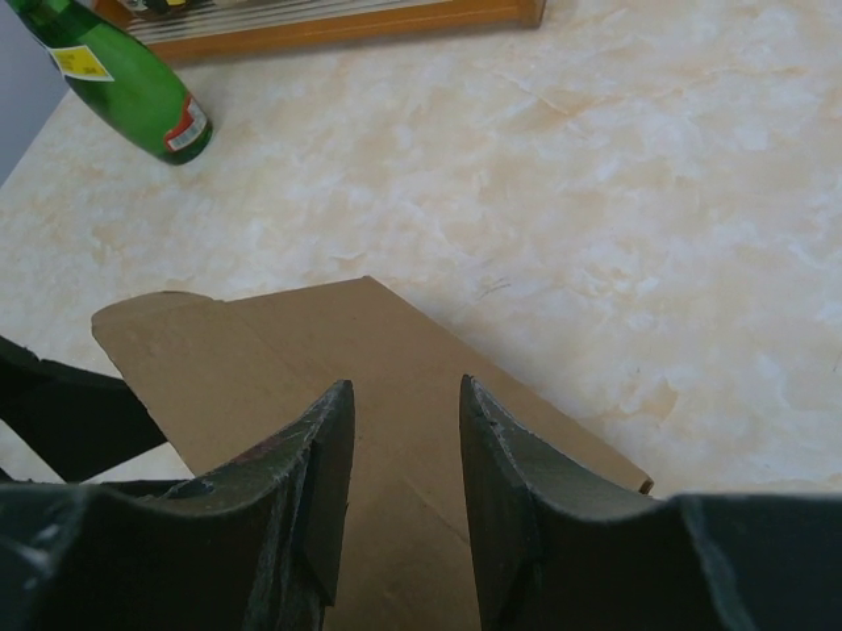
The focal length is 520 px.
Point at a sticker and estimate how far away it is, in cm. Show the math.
Pixel: (76, 62)
Opposite edges: (80, 46), (80, 79)
Size in pixels = 79 - 46 = 33 px
True size: about 2.2 cm
Distance from the camera = focal length * true size / size in pixels = 520 * 2.2 / 33 = 34.7 cm
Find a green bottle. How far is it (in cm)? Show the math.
Pixel: (109, 69)
Opposite edges: (83, 99), (136, 40)
Size in pixels = sqrt((136 - 83)^2 + (99 - 40)^2) = 79 px
True size: about 6.1 cm
Distance from the camera = focal length * true size / size in pixels = 520 * 6.1 / 79 = 40.2 cm
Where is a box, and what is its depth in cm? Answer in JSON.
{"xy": [224, 373], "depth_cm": 18.9}
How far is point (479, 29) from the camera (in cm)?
40.4
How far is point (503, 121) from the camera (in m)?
0.362
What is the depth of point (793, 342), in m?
0.252
